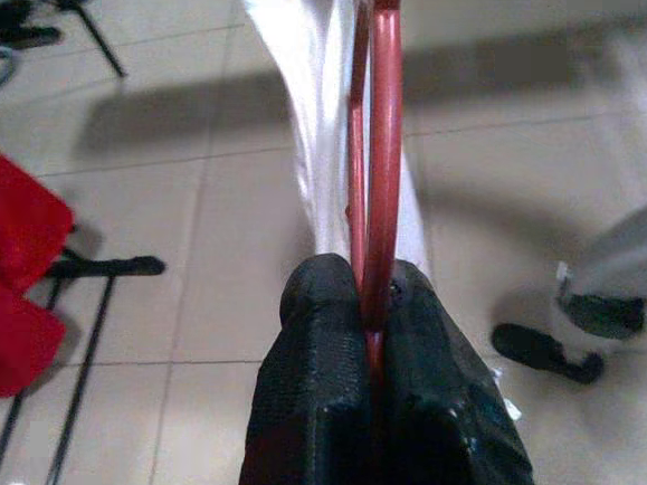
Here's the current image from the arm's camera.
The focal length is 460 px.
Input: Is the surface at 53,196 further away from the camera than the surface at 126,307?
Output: No.
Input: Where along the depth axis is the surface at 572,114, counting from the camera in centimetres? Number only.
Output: 105.0
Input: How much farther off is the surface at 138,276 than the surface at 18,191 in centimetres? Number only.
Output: 22.6
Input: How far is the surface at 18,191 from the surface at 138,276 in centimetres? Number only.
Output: 30.9
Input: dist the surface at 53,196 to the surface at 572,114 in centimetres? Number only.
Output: 114.3
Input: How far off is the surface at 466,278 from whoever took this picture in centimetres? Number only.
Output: 90.9
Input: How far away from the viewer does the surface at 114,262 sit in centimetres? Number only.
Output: 102.1
